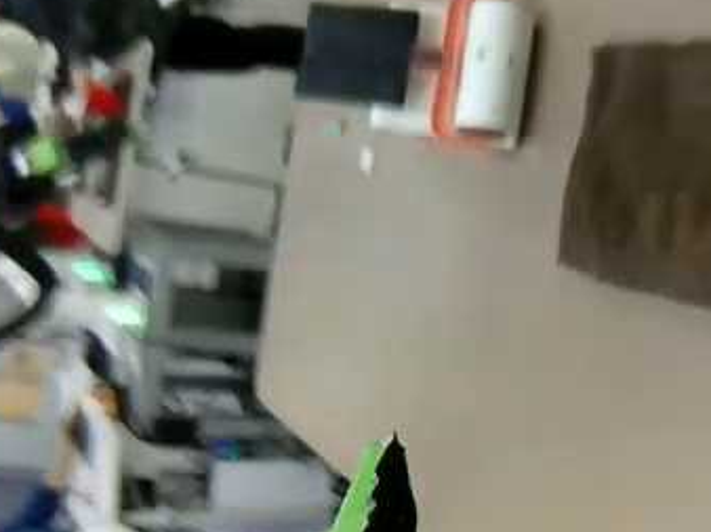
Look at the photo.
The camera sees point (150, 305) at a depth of 214.7cm.
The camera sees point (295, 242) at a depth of 94.0cm.
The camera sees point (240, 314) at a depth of 250.3cm.
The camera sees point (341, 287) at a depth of 81.6cm.
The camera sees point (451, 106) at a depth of 56.0cm.
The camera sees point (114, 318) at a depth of 215.2cm.
